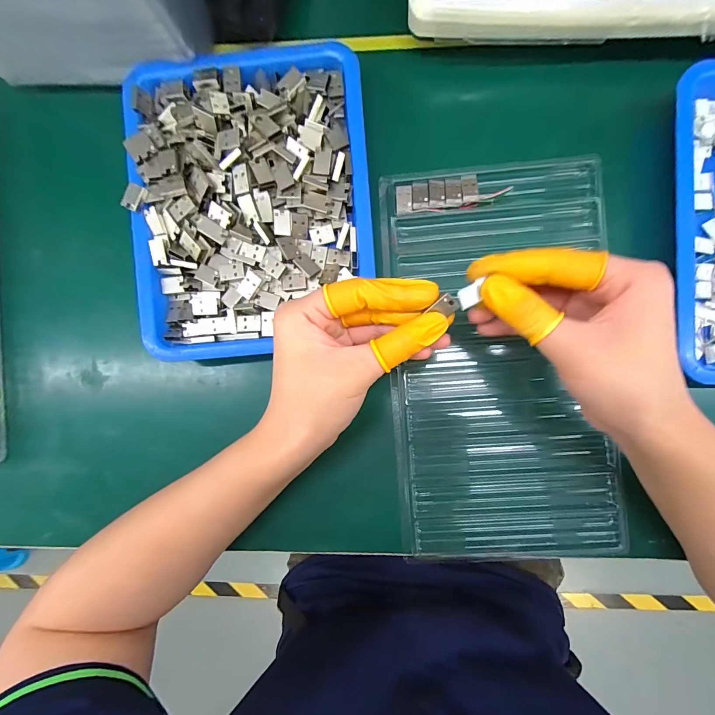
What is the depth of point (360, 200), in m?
0.235
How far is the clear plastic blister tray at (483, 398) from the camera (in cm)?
25.8
